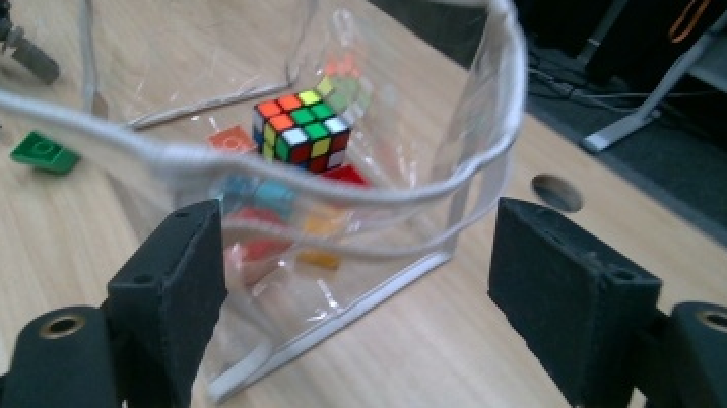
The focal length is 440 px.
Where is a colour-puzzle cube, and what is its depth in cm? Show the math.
Location: (301, 132)
Endpoints: (258, 145), (347, 122)
Apparent size = sqrt((347 - 258)^2 + (145 - 122)^2) = 92 px
Actual size ≈ 7.1 cm
Depth = focal length * actual size / apparent size = 440 * 7.1 / 92 = 34.0 cm
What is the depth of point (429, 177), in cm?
39.5
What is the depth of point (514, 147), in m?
0.45
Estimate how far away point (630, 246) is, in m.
0.38
